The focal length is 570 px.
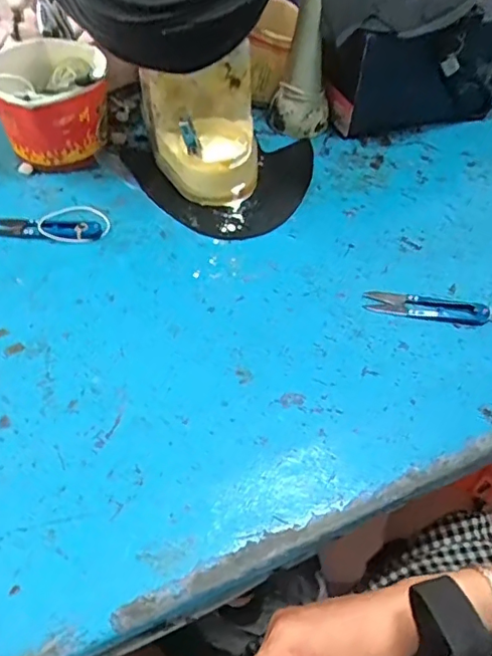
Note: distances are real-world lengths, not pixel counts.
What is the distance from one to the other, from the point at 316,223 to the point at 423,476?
10.75 inches

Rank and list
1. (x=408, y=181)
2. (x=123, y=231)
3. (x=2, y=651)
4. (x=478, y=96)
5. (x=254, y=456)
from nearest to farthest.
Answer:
(x=2, y=651) → (x=254, y=456) → (x=123, y=231) → (x=408, y=181) → (x=478, y=96)

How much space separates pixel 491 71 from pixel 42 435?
668 mm

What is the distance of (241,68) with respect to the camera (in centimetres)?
55.5

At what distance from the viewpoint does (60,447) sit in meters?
0.391

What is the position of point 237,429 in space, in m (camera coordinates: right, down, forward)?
(-0.006, 0.074, 0.408)

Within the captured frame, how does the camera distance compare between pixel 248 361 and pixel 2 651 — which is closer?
pixel 2 651

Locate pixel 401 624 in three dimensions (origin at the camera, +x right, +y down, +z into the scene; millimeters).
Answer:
(95, 181, 339)

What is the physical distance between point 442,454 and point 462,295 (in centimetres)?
16.6

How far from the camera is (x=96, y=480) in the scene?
377 millimetres

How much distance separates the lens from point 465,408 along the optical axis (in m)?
0.433

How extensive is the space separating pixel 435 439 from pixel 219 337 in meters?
0.184

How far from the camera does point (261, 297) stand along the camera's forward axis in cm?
49.2

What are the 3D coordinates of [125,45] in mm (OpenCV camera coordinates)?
(-103, -242, 494)

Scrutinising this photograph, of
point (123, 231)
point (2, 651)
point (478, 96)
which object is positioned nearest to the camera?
point (2, 651)

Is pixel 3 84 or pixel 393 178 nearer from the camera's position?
pixel 3 84

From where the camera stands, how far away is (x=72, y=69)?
1.976 ft

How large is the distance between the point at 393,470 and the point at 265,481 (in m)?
0.092

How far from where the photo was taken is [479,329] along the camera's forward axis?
48.5 cm

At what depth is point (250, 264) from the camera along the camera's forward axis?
512 millimetres

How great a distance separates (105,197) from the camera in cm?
56.4

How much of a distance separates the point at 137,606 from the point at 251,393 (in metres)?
0.166

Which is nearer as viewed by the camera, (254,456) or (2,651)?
(2,651)
